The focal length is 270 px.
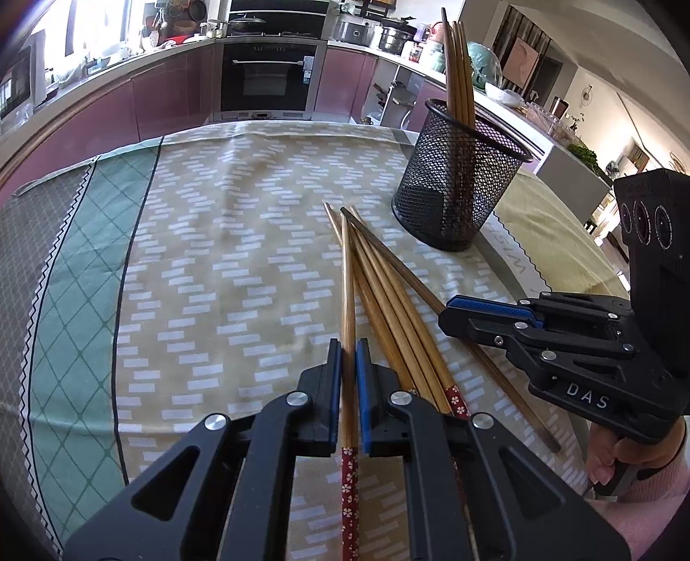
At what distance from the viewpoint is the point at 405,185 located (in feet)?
0.640

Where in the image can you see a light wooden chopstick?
(347,276)

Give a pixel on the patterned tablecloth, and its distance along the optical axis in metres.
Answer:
(216, 268), 0.143 metres

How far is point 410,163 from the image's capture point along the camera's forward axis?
0.188 meters

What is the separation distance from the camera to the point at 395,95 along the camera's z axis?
134.5 centimetres

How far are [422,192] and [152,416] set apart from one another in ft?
0.704

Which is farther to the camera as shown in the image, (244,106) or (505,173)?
(244,106)

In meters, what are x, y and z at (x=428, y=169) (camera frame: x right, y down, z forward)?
(0.057, -0.076, 0.168)

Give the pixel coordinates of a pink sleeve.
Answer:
(657, 499)

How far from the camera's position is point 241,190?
0.189 meters

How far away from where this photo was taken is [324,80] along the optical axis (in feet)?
5.731

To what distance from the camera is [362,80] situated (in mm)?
1749

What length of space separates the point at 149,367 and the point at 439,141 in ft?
0.699

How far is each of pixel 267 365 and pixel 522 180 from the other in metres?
0.485

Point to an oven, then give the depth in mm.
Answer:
(272,78), 1630 mm

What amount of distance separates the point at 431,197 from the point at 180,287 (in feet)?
0.570

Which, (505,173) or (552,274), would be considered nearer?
(505,173)

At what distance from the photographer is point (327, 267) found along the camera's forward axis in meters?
0.163

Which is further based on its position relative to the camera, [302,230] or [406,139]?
[406,139]

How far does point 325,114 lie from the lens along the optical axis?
2.020m

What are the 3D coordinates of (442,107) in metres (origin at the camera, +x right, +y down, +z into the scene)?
(0.076, -0.138, 0.170)
